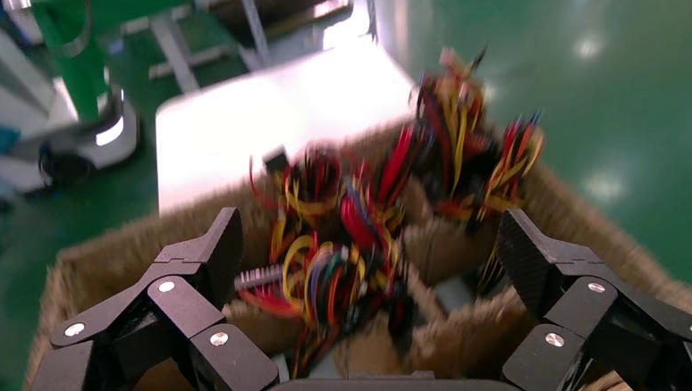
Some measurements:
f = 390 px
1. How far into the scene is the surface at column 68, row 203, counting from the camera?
approximately 1.79m
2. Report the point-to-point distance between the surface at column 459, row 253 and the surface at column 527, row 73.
approximately 1.89m
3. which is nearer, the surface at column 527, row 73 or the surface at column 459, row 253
the surface at column 459, row 253
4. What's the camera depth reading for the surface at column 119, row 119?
approximately 1.77m
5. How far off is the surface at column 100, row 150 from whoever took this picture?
approximately 1.79m
